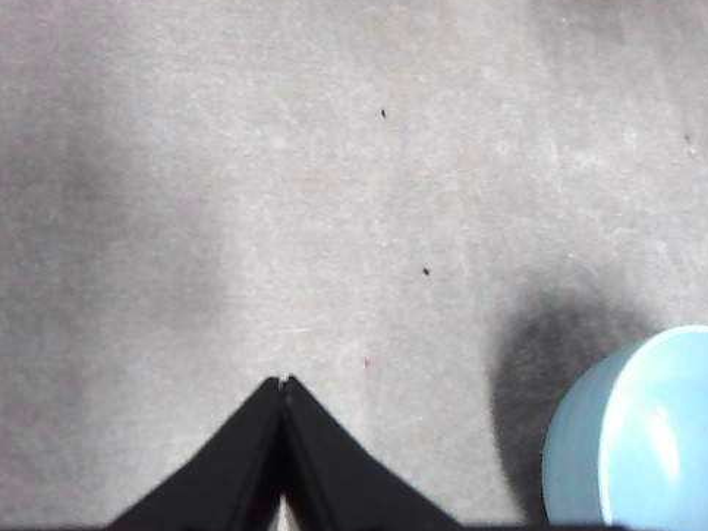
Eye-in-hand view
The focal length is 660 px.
Depth aside, aligning with the blue bowl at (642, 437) needs a move of 164 mm to the right and 109 mm down.
The camera is separated from the blue bowl by 304 mm.
